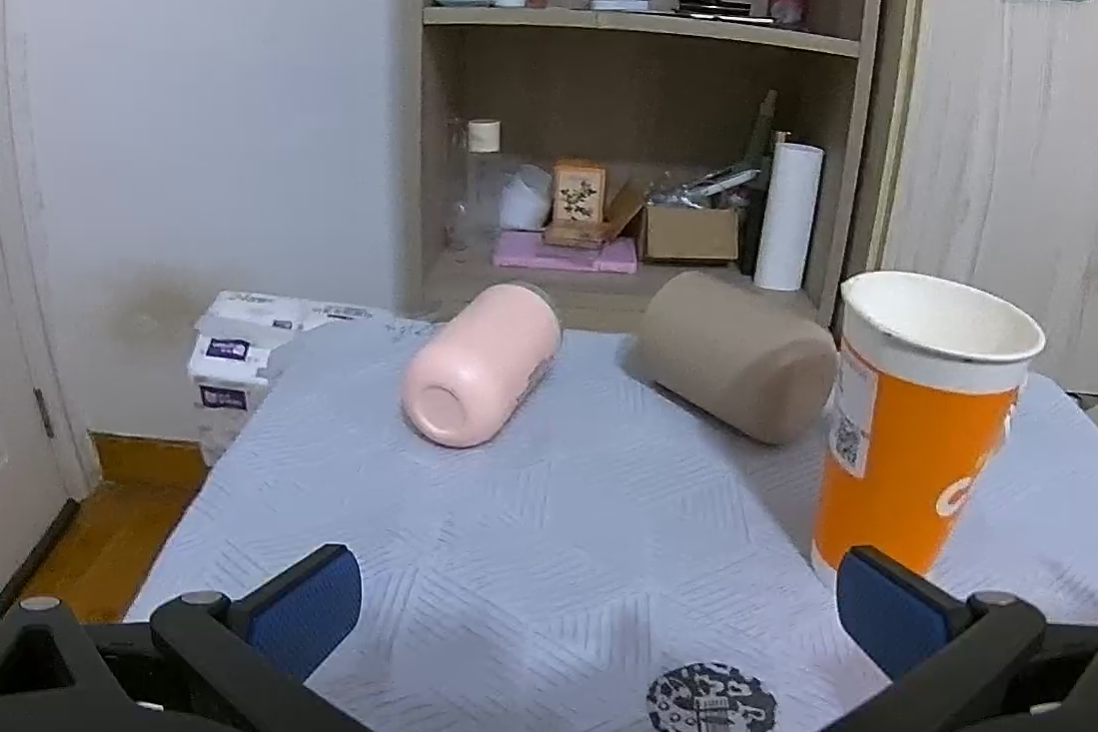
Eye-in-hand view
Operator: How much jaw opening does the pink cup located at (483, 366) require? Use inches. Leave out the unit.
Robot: 2.4
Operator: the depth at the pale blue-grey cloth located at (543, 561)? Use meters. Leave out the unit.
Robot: 0.332
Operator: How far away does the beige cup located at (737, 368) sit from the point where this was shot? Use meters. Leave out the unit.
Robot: 0.414
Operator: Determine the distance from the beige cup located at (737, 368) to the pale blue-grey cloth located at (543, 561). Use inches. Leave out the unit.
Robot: 6.3
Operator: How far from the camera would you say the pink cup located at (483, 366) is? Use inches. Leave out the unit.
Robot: 15.1
